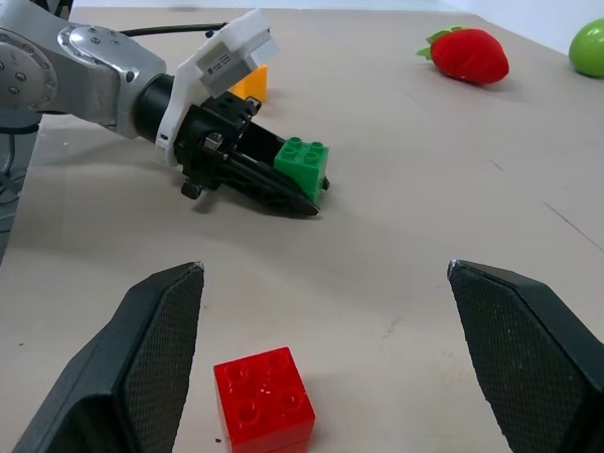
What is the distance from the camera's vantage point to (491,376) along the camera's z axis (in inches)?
3.30

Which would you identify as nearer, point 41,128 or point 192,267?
point 192,267

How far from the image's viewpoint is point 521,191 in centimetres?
32.2

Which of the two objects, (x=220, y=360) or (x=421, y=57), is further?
(x=421, y=57)

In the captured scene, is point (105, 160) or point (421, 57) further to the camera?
point (421, 57)

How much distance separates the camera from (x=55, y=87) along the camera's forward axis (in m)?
0.241

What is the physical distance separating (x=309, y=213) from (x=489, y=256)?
11.8 centimetres

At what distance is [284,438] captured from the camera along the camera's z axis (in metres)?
0.136

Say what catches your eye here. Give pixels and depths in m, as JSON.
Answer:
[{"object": "red cube", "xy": [267, 404], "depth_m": 0.136}]

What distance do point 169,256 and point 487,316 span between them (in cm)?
18.9

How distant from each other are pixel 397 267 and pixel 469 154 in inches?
6.96

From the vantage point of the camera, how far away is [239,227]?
258 mm

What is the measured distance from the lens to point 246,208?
27.3cm

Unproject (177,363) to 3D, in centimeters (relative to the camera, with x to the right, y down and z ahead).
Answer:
(-2.5, 2.8, 7.9)

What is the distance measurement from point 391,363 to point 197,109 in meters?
0.185

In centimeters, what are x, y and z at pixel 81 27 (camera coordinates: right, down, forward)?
(-13.9, -12.5, 24.6)

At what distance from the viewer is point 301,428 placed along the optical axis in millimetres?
136

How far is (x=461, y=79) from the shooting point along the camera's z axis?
510 mm
